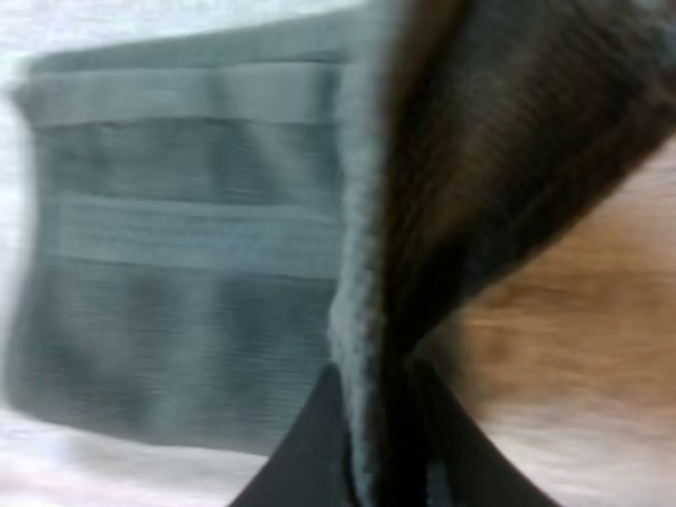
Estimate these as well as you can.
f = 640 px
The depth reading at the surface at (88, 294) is 18.5 cm.
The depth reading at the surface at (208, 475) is 23.3 cm.
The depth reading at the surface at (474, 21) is 14.2 cm.
